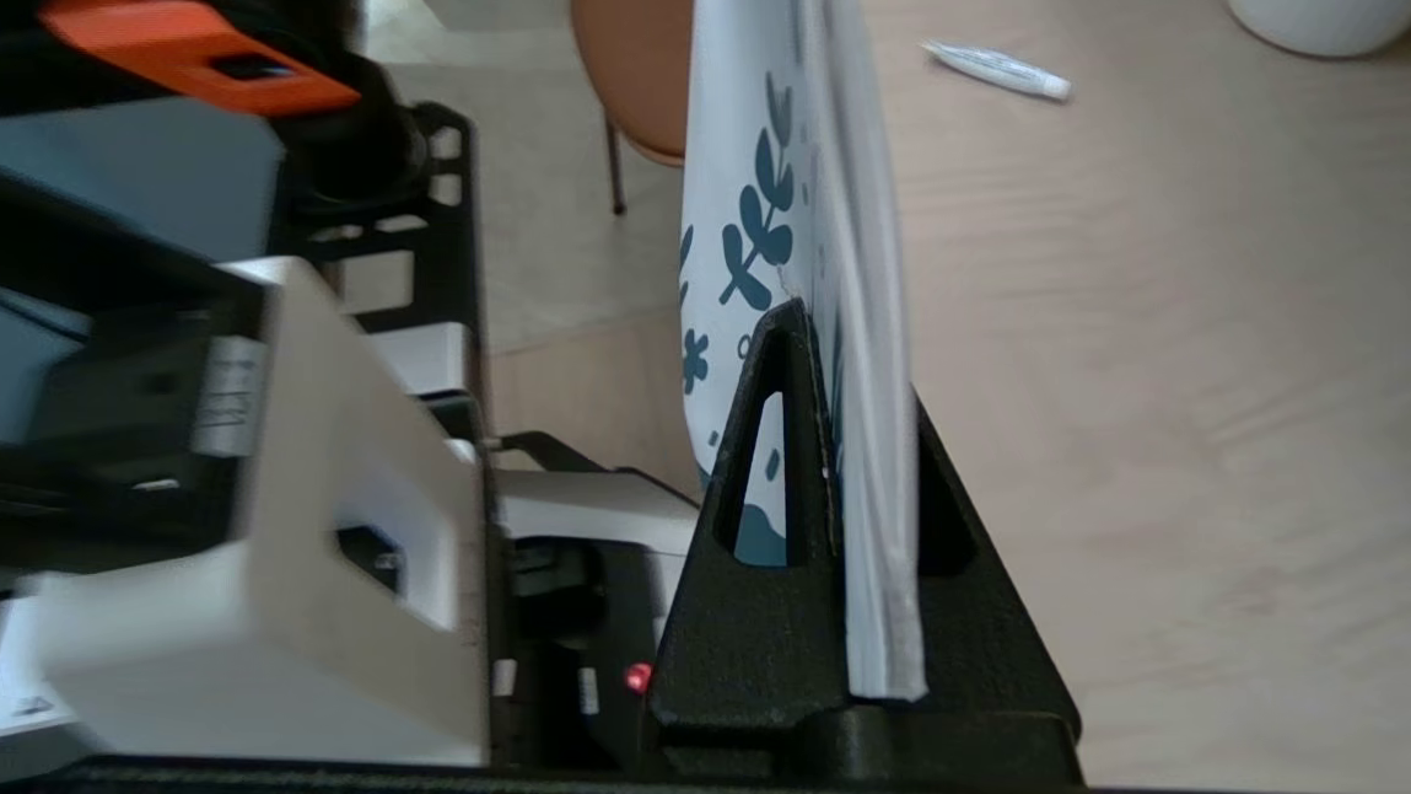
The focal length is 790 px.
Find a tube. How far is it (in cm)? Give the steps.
Location: (998, 70)
Opposite edges: (922, 45), (1070, 92)
Apparent size = √((1070 − 922)² + (92 − 45)²) = 155 px
True size ≈ 8.0 cm
Depth = focal length × true size ÷ apparent size = 790 × 8.0 ÷ 155 = 40.8 cm
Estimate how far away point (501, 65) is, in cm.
185.3
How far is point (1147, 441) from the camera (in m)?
0.301
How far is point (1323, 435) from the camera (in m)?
0.298
